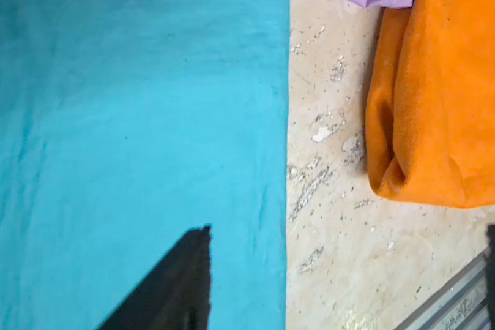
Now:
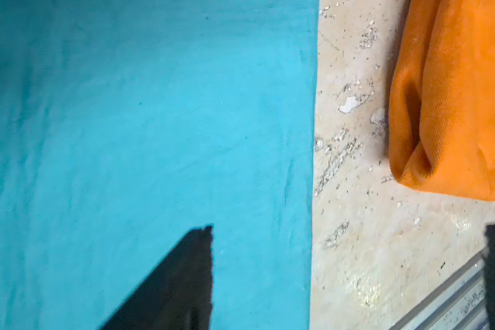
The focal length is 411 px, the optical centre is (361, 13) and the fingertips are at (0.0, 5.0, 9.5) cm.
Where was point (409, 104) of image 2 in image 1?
[383, 120]
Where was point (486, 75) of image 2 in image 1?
[454, 90]
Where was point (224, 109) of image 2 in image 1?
[201, 140]
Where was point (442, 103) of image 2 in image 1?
[411, 119]
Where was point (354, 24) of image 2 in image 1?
[324, 59]
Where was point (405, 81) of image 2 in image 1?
[379, 99]
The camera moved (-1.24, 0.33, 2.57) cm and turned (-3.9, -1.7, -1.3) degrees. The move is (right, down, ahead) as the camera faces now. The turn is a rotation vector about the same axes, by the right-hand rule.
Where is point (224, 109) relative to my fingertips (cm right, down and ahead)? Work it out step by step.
Match in image 1: (201, 140)
Lens distortion: small
Without the rotation = (201, 140) rotated by (3.9, 1.7, 1.3) degrees = (215, 105)
Parallax in x = 215 - 224 = -9 px, too small to triangulate
Estimated depth ~ 17.4 cm
Right of the camera ~ -5.8 cm
Down from the camera ~ 3.8 cm
Offset = (right, down, depth) - fingertips = (-5.8, 3.8, 17.4) - (0.0, 5.0, 9.5) = (-5.8, -1.2, 7.9) cm
Between the fingers? no
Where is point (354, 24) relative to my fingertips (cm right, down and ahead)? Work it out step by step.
Match in image 1: (324, 59)
Lens distortion: small
Without the rotation = (324, 59) rotated by (3.9, 1.7, 1.3) degrees = (336, 30)
Parallax in x = 336 - 354 = -18 px
Pixels from centre = 336 - 361 = -25 px
Depth = (focal length * move right - pixels from centre * move ahead) / parallax = (411 * (-1.24) - (-25) * 2.57) / (-18) = (-509.64 - (-64.25)) / (-18) = -445.39 / (-18) = 24.7 cm
Right of the camera = (x - centre x) * depth / focal length = (354 - 361) * 24.7 / 411 = -0.4 cm
Down from the camera = (y - centre y) * depth / focal length = (24 - 13) * 24.7 / 411 = 0.7 cm
Offset = (right, down, depth) - fingertips = (-0.4, 0.7, 24.7) - (0.0, 5.0, 9.5) = (-0.4, -4.3, 15.2) cm
Between the fingers? no
